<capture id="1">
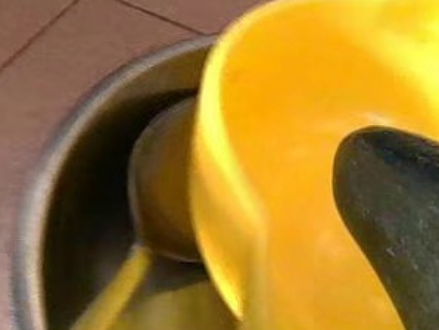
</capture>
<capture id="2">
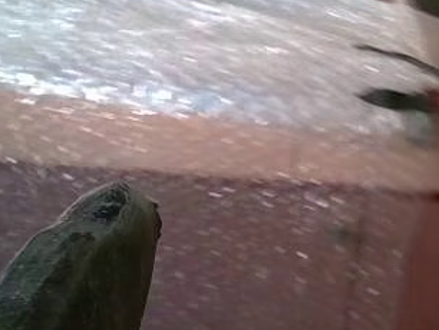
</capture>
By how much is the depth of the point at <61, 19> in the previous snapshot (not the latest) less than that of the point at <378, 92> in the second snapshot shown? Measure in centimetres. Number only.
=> 13.6
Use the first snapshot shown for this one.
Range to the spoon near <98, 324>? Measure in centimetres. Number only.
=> 12.7
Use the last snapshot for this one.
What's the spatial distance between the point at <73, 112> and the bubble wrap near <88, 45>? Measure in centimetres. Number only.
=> 5.0
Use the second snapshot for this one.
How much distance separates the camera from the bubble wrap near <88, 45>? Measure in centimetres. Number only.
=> 40.5
